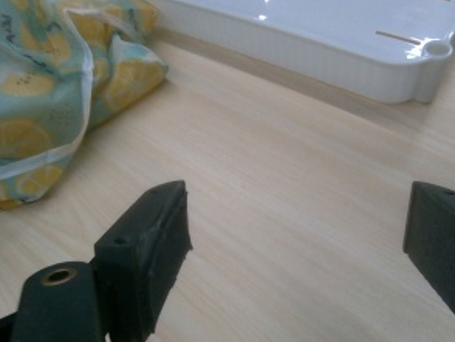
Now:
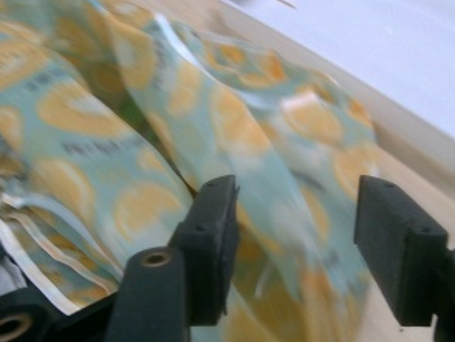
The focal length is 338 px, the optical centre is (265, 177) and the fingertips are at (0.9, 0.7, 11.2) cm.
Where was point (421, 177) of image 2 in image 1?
[350, 112]
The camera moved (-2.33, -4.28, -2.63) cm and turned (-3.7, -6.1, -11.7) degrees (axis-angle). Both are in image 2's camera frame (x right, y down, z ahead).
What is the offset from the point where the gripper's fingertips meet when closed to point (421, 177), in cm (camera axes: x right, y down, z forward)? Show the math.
Same point in image 1: (350, 112)
Lens distortion: small
With the camera's turn undone = (350, 112) rotated by (3.7, 6.1, 11.7) degrees = (405, 110)
Disparity in y = 110 − 177 = -67 px
Pixels from centre = 110 − 177 = -67 px
Depth = (focal length × move down − pixels from centre × move ahead) / disparity = (338 × (-4.28) − (-67) × (-2.63)) / (-67) = (-1446.64 − 176.21) / (-67) = -1622.85 / (-67) = 24.2 cm
Right of the camera = (x − centre x) × depth / focal length = (421 − 265) × 24.2 / 338 = 11.2 cm
Down from the camera = (y − centre y) × depth / focal length = (177 − 177) × 24.2 / 338 = 0.0 cm
From the fingertips = (right, down, depth) − fingertips = (11.2, 0.0, 24.2) − (0.9, 0.7, 11.2) = (10.3, -0.7, 13.0) cm
If I closed now, would that point be between the fingertips? no
